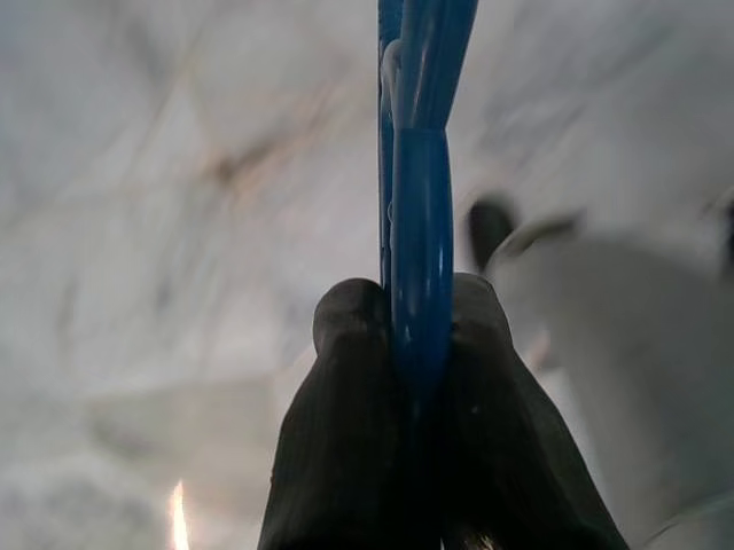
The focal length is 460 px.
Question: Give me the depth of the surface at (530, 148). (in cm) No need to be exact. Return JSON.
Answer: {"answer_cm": 57}

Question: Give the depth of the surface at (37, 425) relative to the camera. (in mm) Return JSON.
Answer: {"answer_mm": 836}

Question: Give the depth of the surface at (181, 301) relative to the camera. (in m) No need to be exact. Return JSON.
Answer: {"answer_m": 0.71}

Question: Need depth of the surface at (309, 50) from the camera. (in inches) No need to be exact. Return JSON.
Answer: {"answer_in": 24}

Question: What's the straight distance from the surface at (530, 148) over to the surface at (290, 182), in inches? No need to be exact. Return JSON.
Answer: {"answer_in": 13}

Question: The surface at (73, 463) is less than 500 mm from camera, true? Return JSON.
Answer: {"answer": false}

